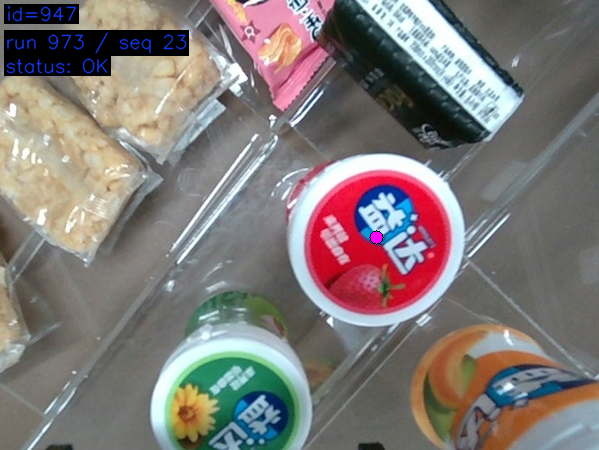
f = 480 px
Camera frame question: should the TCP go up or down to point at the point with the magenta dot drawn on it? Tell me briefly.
Nudge it up.
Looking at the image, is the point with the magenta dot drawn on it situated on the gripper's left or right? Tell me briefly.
Right!
